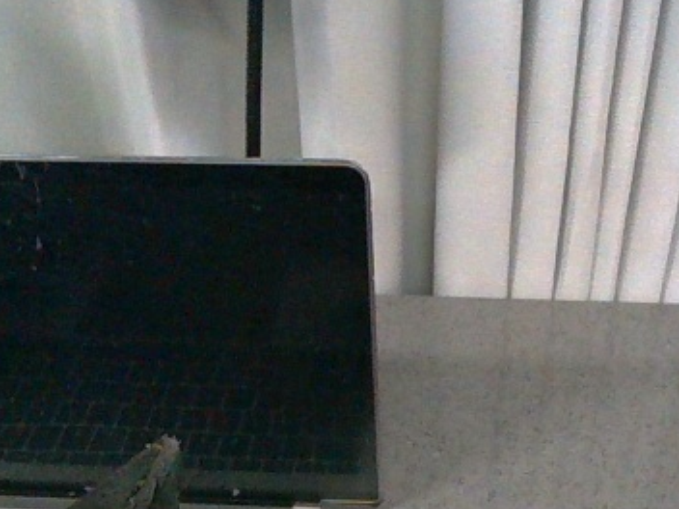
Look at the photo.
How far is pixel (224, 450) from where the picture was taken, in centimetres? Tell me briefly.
It's roughly 40.5 cm from the lens.

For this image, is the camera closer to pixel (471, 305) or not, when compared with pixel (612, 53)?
Nope.

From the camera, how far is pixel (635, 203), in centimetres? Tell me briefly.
Roughly 56.1 cm from the viewpoint.

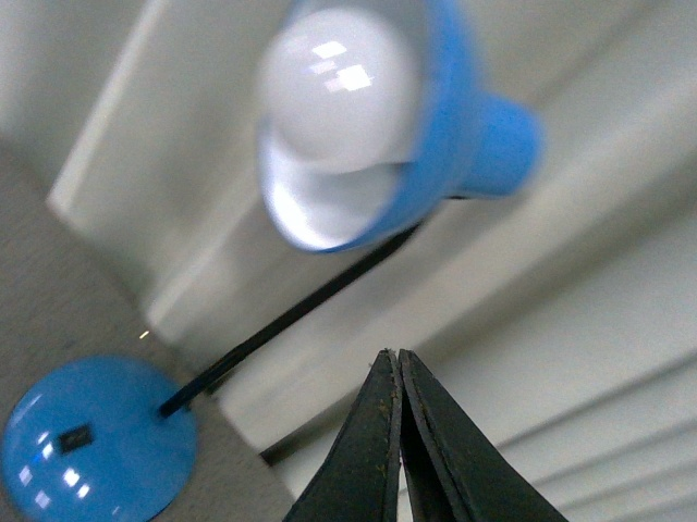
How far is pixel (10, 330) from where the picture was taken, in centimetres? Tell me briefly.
It's roughly 37.3 cm from the lens.

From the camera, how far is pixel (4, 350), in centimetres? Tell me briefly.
Roughly 36.6 cm from the viewpoint.

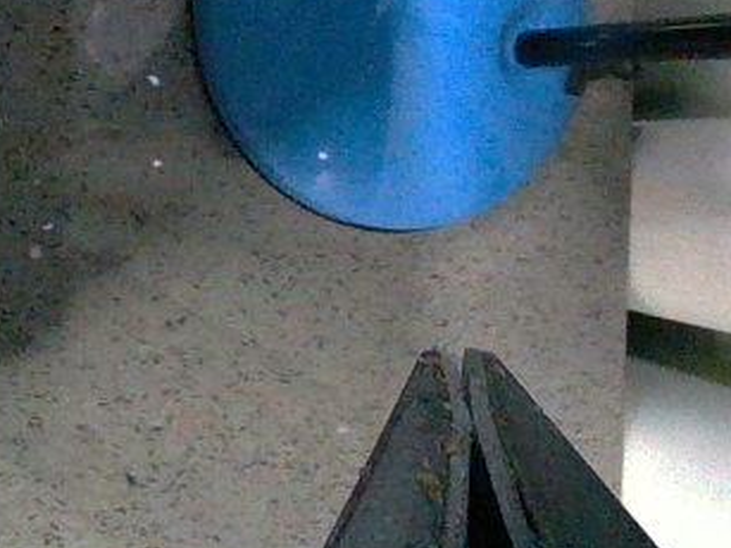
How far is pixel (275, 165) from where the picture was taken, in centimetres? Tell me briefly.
It's roughly 28.6 cm from the lens.

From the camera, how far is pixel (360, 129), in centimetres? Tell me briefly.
Roughly 28.8 cm from the viewpoint.

